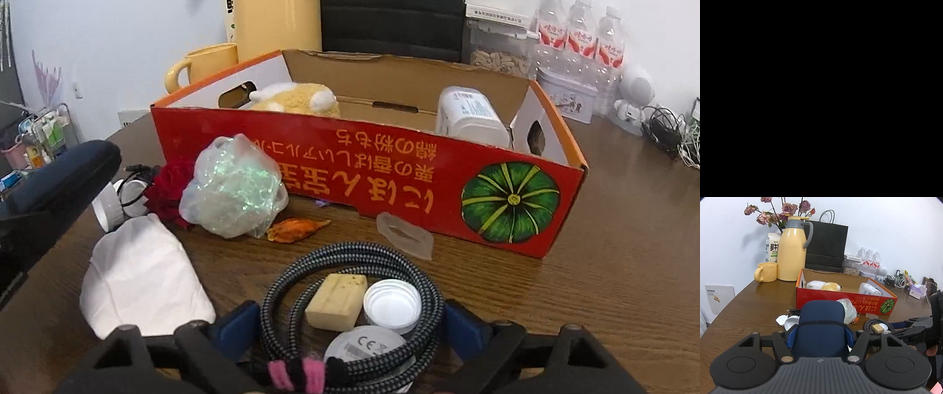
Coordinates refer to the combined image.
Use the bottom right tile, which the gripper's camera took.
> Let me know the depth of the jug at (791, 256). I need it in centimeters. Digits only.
46.7
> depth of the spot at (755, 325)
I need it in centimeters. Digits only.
22.7
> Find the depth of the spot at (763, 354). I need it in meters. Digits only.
0.058
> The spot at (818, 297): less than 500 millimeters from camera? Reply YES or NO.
YES
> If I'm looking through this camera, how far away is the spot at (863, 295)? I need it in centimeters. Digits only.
29.5
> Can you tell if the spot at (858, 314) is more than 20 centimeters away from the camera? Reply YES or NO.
YES
